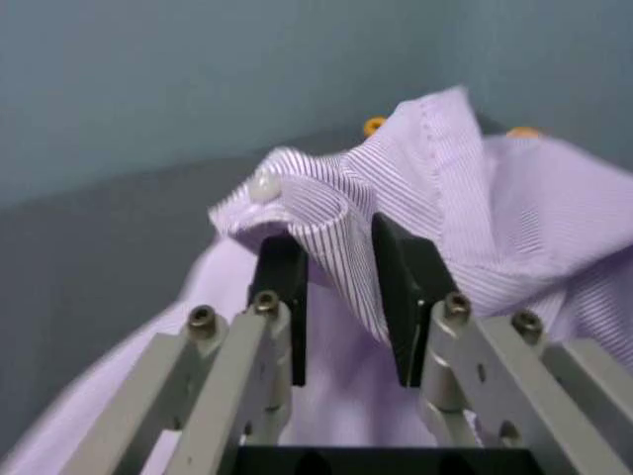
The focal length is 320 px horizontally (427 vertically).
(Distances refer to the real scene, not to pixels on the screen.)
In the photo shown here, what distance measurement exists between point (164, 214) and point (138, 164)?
0.407 ft

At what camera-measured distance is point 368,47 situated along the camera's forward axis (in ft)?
1.75

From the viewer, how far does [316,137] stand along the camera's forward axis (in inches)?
21.08

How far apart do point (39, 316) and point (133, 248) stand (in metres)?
0.09

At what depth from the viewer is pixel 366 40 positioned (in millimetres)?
525

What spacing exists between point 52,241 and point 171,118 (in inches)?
7.46

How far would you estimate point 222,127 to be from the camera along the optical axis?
1.630 ft

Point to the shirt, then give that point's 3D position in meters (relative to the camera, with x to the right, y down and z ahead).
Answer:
(326,204), at (0.006, -0.011, 0.137)

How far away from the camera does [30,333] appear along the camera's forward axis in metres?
0.29

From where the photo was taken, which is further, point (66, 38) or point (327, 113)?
point (327, 113)

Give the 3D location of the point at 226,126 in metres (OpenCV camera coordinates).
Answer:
(-0.133, -0.132, 0.499)

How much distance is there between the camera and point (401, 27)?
53.5 centimetres

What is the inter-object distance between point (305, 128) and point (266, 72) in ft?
0.32

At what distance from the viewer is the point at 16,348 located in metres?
0.28

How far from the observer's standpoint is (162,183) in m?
0.45

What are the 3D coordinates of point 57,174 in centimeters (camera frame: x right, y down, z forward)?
(-35.5, -6.8, 44.6)
